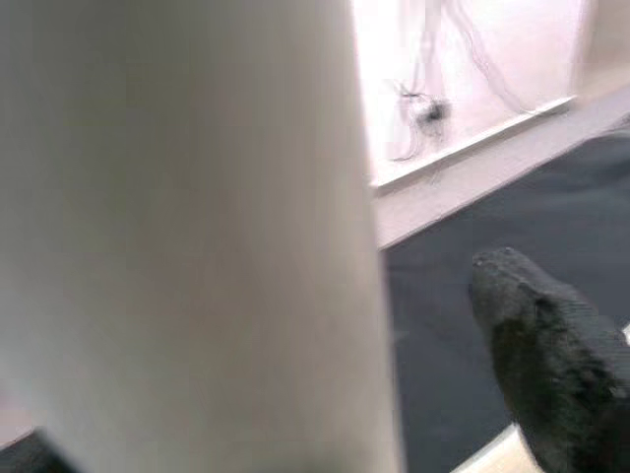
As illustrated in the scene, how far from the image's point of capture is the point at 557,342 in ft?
0.22

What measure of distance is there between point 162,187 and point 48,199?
11mm

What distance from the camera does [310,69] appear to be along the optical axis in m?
0.04

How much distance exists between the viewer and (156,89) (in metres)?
0.04

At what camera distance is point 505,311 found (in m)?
0.07

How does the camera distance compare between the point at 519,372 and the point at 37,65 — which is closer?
the point at 37,65

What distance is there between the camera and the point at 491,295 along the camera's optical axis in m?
0.07

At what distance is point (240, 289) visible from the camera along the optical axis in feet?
0.14

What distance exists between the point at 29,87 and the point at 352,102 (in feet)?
0.11

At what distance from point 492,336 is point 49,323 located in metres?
0.06

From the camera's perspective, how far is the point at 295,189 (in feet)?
0.14

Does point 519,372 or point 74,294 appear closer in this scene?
point 74,294

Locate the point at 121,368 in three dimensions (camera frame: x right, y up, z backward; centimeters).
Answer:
(-2.4, -1.6, -4.9)

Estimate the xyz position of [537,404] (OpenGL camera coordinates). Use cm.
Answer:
(3.4, -2.7, -6.3)

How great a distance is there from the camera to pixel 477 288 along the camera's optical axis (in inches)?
2.70

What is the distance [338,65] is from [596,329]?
5.7 cm

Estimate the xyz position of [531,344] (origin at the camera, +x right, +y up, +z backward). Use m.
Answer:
(0.035, -0.019, -0.067)

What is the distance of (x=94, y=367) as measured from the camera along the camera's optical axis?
49mm

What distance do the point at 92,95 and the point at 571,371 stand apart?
74 mm

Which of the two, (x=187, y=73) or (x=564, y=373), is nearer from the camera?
(x=187, y=73)
